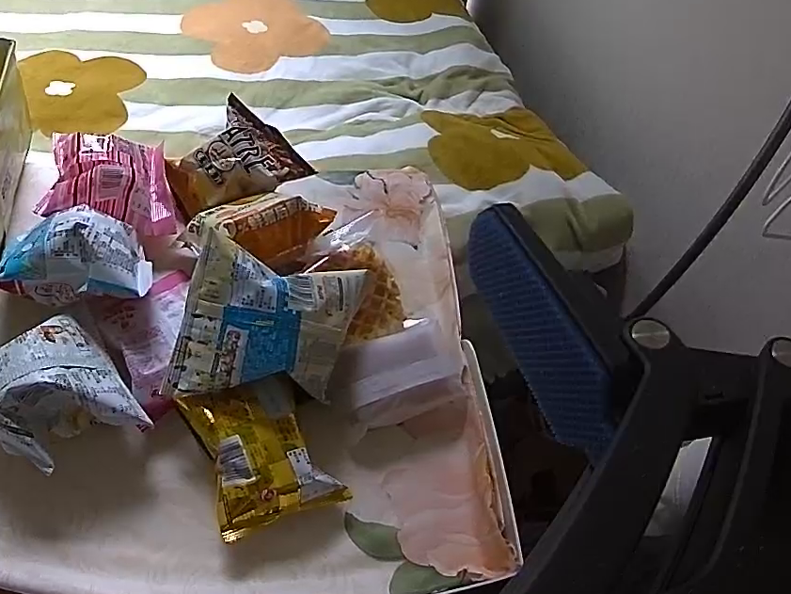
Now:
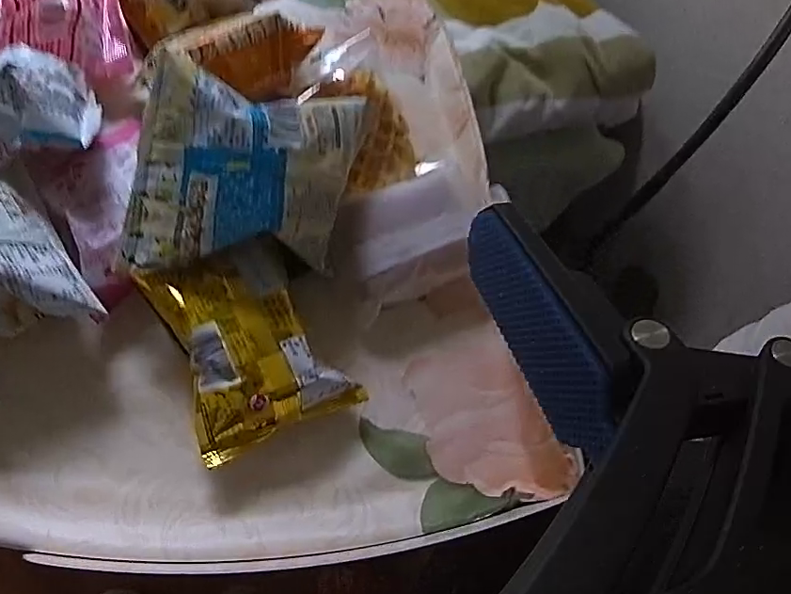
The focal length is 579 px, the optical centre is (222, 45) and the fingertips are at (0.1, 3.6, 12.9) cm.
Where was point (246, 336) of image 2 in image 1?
[261, 446]
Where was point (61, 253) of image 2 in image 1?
[117, 377]
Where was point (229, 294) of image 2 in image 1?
[250, 415]
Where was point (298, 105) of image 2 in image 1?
[312, 276]
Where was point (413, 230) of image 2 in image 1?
[397, 372]
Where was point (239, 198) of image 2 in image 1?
[263, 345]
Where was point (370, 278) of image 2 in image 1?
[359, 407]
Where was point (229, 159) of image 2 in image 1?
[257, 318]
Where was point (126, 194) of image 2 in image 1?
[172, 336]
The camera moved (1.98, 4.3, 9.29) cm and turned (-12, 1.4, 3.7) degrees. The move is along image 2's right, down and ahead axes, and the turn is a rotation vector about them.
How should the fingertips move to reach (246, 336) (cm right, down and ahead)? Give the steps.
Match in image 1: (261, 446)
Lens distortion: too large to triangulate
Depth ≈ 25.8 cm
Right of the camera ≈ 1.2 cm
Down from the camera ≈ 14.3 cm
From the fingertips = (right, down, depth) - fingertips = (1.2, 14.3, 25.8) - (0.1, 3.6, 12.9) = (1.1, 10.7, 12.9) cm
If I closed now, would that point be between the fingertips? no
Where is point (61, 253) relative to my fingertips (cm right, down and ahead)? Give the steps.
Match in image 1: (117, 377)
Lens distortion: large, but it mostly cancels out here
With the camera's turn undone = (117, 377) rotated by (12, -1.4, -3.7) degrees = (129, 238)
Disparity in x = 129 - 61 = 68 px
Pixels from centre = 129 - 222 = -93 px
Depth = (focal length × move right - pixels from centre × move ahead) / disparity = (579 × 1.98 - (-93) × 9.29) / 68 = (1146.42 - (-863.97)) / 68 = 2010.39 / 68 = 29.6 cm
Right of the camera ≈ -8.9 cm
Down from the camera ≈ 11.5 cm
From the fingertips = (right, down, depth) - fingertips = (-8.9, 11.5, 29.6) - (0.1, 3.6, 12.9) = (-9.0, 7.9, 16.7) cm
If I closed now, would that point be between the fingertips? no
